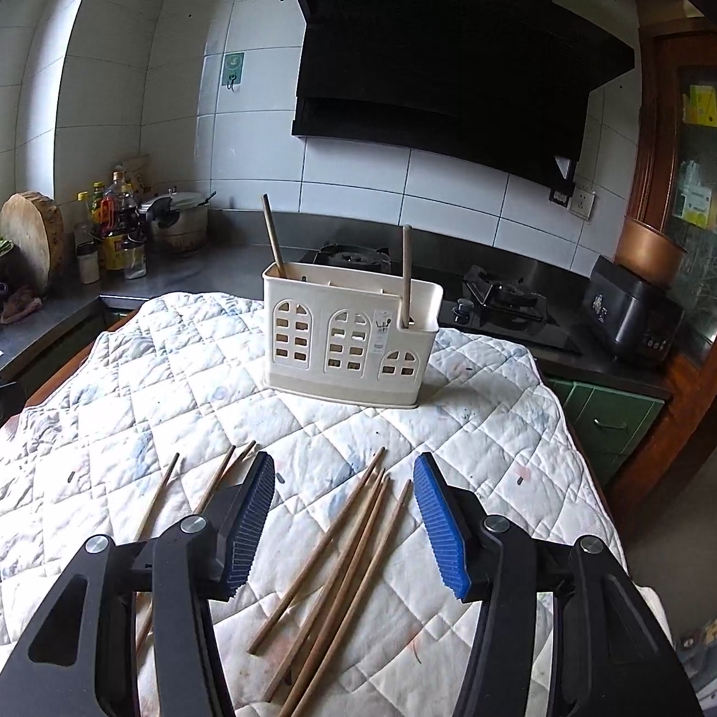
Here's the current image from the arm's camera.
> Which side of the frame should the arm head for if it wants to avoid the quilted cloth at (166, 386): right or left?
Right.
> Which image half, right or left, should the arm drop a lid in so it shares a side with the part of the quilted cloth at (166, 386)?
Left.
